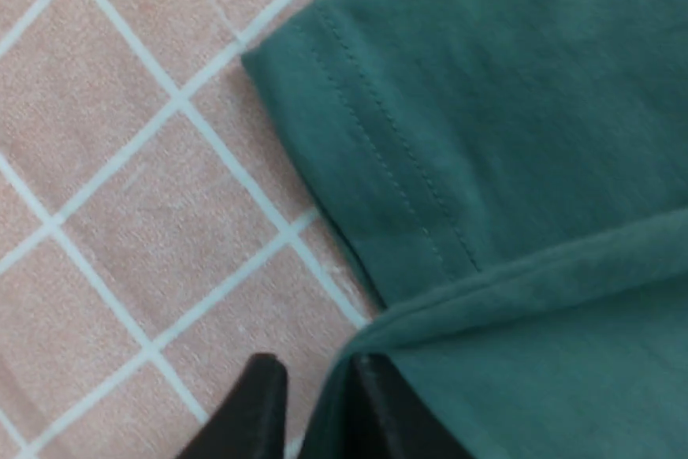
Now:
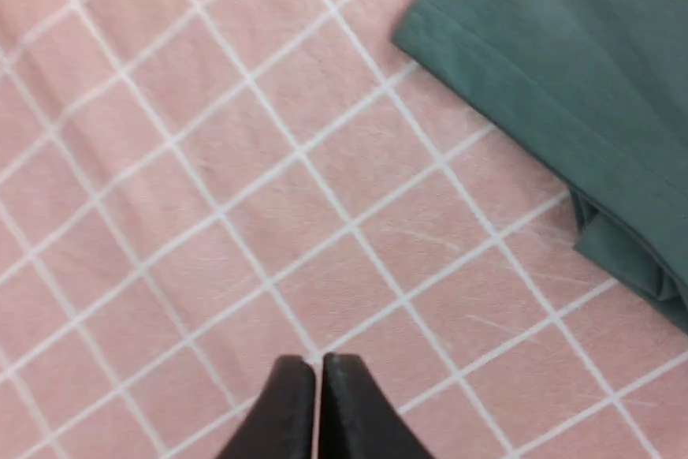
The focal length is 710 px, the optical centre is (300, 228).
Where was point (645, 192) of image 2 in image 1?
out of view
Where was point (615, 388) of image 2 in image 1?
out of view
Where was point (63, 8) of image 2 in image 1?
[24, 227]
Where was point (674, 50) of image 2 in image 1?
out of view
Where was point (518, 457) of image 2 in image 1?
out of view
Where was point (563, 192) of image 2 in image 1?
out of view
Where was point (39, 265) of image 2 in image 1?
out of view
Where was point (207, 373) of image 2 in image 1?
out of view
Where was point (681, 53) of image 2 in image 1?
out of view
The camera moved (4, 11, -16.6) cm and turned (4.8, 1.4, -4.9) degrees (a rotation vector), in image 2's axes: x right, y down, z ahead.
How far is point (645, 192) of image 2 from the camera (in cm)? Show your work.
In image 1: out of view, so can't triangulate
Depth ≈ 27.5 cm
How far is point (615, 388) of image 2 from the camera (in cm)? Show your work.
In image 1: out of view, so can't triangulate
Depth ≈ 28.8 cm
